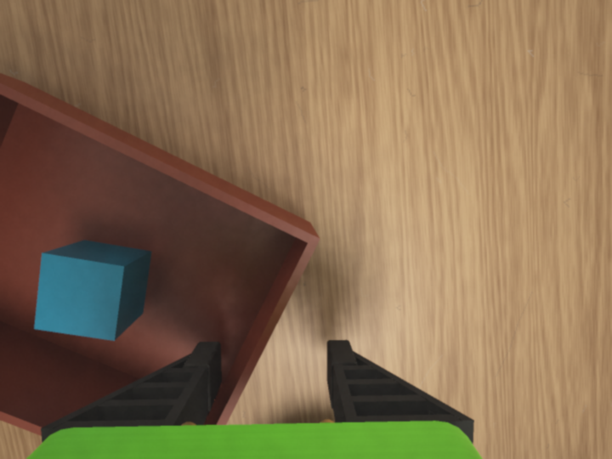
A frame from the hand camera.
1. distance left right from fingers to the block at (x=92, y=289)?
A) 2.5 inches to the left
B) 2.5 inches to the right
A)
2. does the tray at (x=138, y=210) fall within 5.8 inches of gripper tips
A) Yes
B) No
A)
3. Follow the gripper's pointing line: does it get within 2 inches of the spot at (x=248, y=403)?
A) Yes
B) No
A)
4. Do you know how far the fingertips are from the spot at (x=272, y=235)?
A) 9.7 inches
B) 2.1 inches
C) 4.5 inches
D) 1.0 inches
B)
